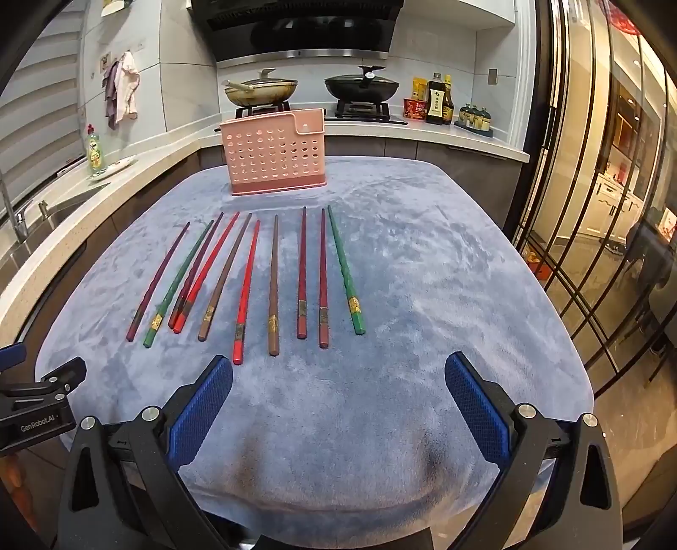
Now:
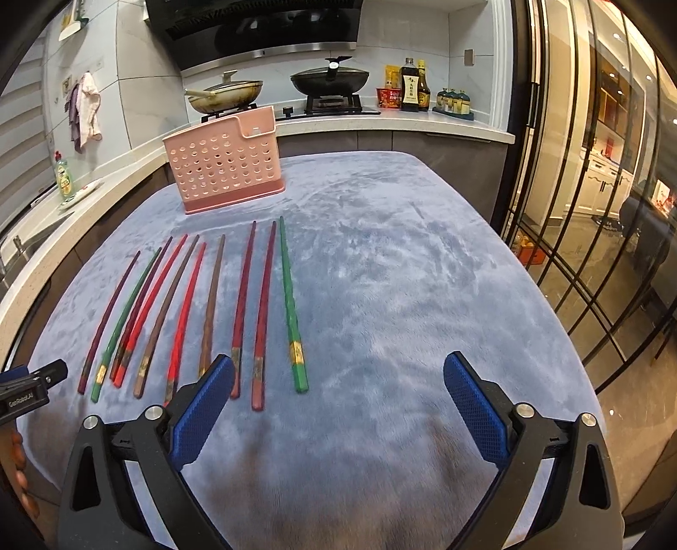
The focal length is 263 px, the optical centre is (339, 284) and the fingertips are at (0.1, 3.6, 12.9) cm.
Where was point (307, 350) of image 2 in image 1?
[363, 304]
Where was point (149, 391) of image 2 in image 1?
[213, 335]
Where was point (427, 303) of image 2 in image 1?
[452, 280]
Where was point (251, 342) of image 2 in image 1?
[314, 297]
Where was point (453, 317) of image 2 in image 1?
[472, 291]
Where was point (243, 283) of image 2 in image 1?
[301, 253]
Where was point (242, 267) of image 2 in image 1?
[299, 241]
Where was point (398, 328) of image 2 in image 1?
[431, 294]
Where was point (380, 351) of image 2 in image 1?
[418, 308]
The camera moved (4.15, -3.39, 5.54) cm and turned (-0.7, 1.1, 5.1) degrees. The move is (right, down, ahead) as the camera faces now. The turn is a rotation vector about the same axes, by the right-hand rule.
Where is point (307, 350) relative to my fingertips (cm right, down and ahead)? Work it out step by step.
In image 1: (363, 304)
Lens distortion: small
Without the rotation = (363, 304) rotated by (0.7, -1.1, -5.1) degrees = (359, 299)
Disparity in x = 359 - 307 = 52 px
Pixels from centre = 359 - 339 = 20 px
Depth = (focal length × move right - pixels from centre × move ahead) / disparity = (263 × 4.15 - 20 × 5.54) / 52 = (1091.45 - 110.8) / 52 = 980.65 / 52 = 18.9 cm
Right of the camera = (x - centre x) × depth / focal length = (307 - 339) × 18.9 / 263 = -2.3 cm
Down from the camera = (y - centre y) × depth / focal length = (350 - 284) × 18.9 / 263 = 4.7 cm
From the fingertips = (right, down, depth) - fingertips = (-2.3, 4.7, 18.9) - (0.1, 3.6, 12.9) = (-2.4, 1.1, 6.0) cm
Between the fingers? no
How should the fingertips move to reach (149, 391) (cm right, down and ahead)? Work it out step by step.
In image 1: (213, 335)
Lens distortion: too large to triangulate
Depth ≈ 15.9 cm
Right of the camera ≈ -15.6 cm
Down from the camera ≈ 8.7 cm
From the fingertips = (right, down, depth) - fingertips = (-15.6, 8.7, 15.9) - (0.1, 3.6, 12.9) = (-15.7, 5.1, 3.0) cm
Between the fingers? no
